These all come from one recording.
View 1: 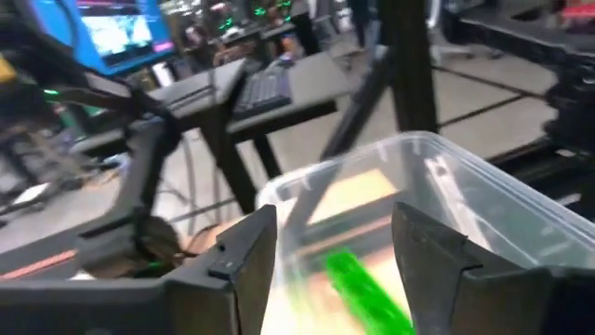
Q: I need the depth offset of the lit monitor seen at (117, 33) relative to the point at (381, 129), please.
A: 55.9 cm
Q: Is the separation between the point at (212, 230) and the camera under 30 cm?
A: no
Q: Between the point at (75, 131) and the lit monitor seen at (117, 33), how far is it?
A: 31.6 cm
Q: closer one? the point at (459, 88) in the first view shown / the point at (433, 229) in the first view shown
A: the point at (433, 229) in the first view shown
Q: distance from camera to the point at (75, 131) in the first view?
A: 86.3 cm
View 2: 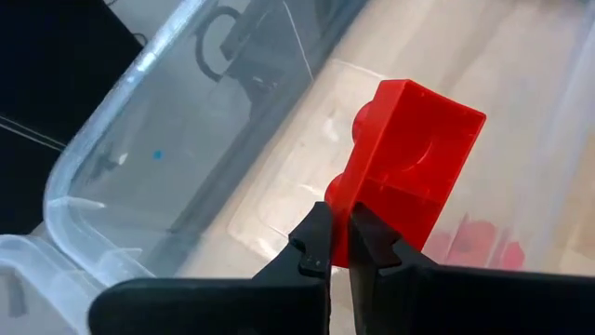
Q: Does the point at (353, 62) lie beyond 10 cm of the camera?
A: yes
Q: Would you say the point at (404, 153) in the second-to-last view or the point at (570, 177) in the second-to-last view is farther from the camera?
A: the point at (570, 177) in the second-to-last view
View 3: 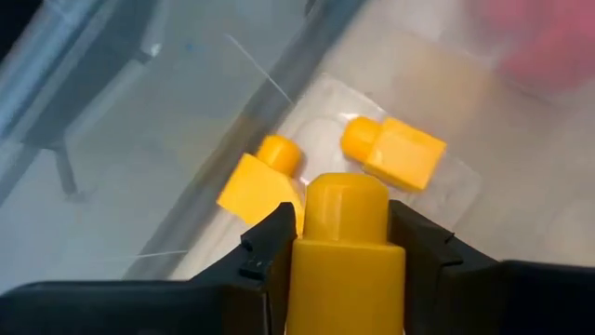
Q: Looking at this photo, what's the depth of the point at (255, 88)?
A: 23.1 cm
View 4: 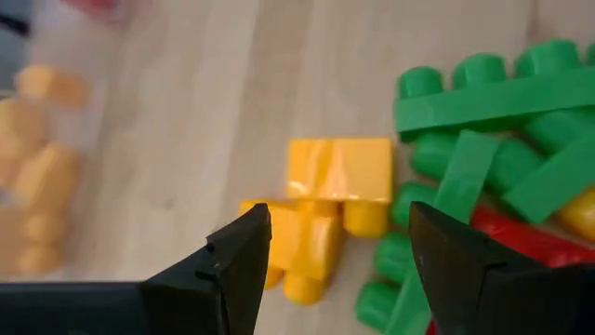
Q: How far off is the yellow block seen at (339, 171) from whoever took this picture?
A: 17.4 cm
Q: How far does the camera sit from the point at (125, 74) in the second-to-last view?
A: 25.6 cm
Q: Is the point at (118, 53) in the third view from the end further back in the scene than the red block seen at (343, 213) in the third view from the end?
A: yes
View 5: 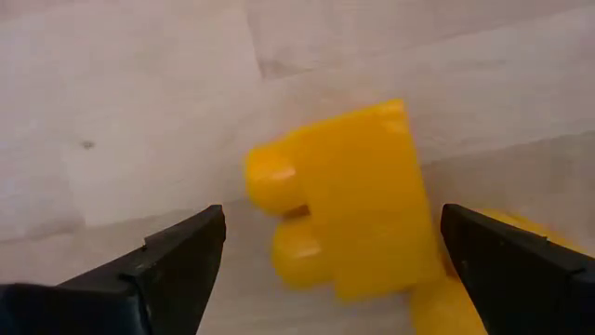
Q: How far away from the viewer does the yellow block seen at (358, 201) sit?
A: 9.8 cm
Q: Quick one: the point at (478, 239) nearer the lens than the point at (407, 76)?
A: yes
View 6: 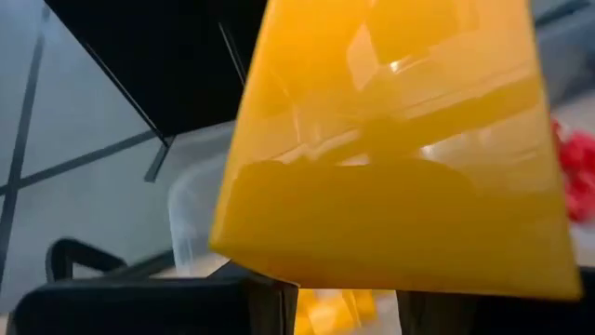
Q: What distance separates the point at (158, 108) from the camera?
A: 140.5 cm
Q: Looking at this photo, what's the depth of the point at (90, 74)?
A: 207.8 cm
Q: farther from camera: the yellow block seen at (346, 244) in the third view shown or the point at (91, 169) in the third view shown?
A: the point at (91, 169) in the third view shown
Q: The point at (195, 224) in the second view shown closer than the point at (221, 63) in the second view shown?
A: no
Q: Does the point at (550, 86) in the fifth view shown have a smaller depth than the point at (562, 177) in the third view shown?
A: yes
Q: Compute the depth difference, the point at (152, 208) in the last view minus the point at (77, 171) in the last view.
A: -21.6 cm
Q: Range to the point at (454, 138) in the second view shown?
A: 9.4 cm
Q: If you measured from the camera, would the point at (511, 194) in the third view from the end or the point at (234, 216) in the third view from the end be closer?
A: the point at (511, 194) in the third view from the end
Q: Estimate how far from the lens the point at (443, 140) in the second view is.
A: 9.4 cm
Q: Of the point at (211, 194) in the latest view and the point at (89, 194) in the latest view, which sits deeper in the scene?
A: the point at (89, 194) in the latest view
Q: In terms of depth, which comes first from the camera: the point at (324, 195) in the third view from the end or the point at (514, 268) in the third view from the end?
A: the point at (514, 268) in the third view from the end
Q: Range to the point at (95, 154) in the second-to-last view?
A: 13.2 cm
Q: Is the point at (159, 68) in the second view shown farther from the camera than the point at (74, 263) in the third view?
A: no
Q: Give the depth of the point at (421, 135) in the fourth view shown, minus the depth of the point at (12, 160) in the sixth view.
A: -158.7 cm
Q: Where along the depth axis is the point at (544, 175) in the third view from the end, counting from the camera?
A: 13.8 cm
